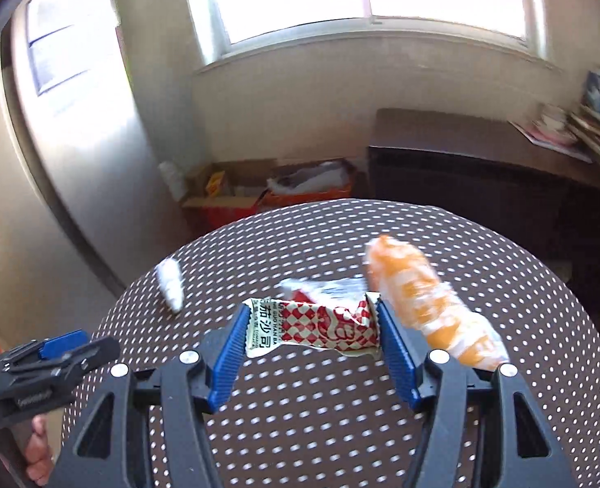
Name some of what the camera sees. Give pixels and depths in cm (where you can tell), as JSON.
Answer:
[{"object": "red-checked snack wrapper", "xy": [322, 330], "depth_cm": 10.7}, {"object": "white cup", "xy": [553, 116]}, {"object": "orange packet", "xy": [428, 305], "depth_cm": 13.2}]

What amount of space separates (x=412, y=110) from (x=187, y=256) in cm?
84.0

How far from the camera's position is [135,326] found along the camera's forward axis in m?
0.209

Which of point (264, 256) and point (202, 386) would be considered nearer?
point (202, 386)

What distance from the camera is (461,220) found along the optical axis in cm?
23.0

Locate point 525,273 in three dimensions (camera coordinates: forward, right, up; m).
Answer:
(0.163, 0.210, -0.028)

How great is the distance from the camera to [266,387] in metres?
0.152

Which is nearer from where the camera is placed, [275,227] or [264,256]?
[264,256]

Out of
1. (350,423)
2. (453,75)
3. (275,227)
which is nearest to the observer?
(350,423)

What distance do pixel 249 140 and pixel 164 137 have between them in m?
0.579

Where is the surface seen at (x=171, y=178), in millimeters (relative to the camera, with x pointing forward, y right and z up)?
(1193, -695, 348)

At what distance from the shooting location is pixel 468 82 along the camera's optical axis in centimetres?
59.4

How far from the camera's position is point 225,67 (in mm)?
859

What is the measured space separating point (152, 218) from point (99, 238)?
261 millimetres

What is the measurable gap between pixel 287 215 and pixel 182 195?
3.679ft

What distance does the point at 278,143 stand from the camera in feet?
3.521

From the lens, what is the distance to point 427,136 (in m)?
0.541

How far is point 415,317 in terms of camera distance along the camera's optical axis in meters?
0.132
